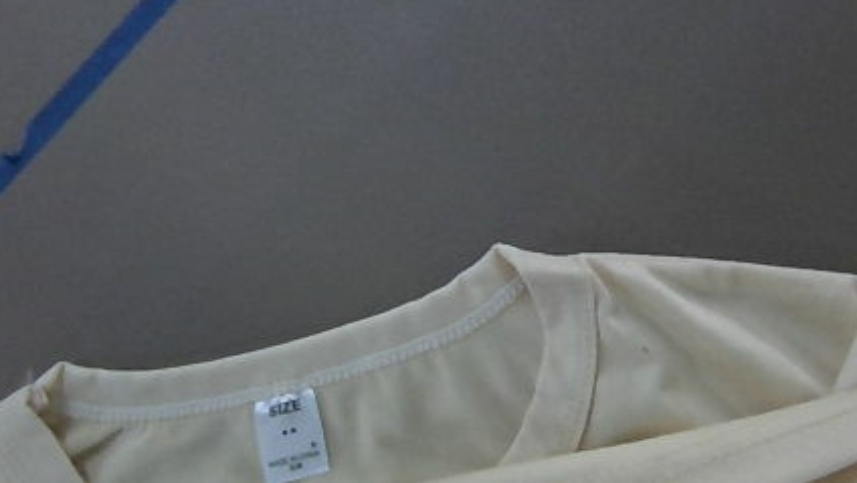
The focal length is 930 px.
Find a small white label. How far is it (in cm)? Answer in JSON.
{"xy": [290, 435], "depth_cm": 28.8}
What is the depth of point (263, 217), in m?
0.30
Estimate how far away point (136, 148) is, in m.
0.31
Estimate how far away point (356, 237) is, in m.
0.29
